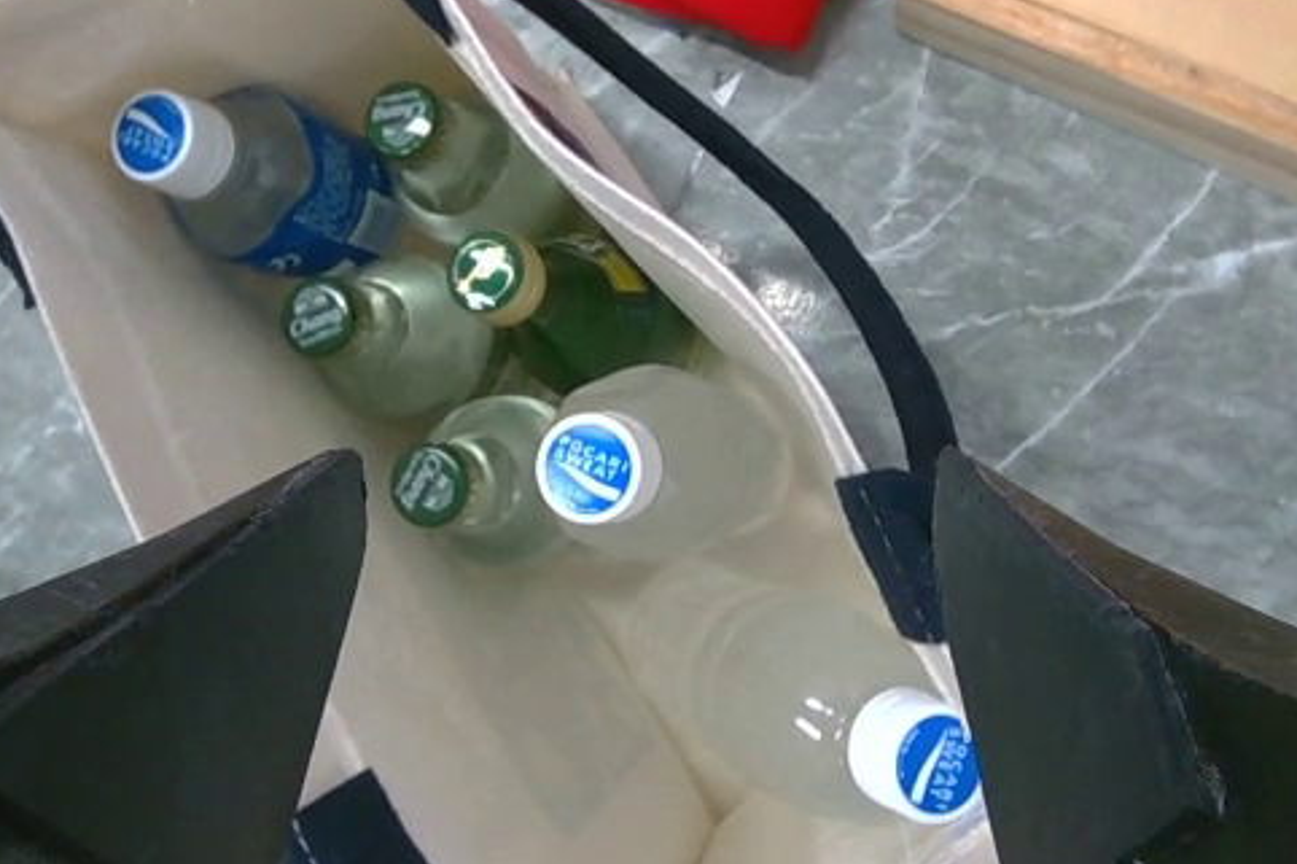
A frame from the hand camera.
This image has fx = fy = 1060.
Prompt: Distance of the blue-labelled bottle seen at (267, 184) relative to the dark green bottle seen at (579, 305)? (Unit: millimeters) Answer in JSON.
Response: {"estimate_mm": 111}

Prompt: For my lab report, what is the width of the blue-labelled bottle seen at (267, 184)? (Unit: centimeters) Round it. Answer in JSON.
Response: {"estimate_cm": 6}

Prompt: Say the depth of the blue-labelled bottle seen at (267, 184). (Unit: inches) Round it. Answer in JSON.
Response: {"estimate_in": 14}

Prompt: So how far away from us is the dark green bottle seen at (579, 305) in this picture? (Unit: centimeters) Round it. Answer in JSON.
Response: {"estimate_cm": 37}

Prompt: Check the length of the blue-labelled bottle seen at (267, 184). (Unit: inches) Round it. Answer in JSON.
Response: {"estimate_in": 4}

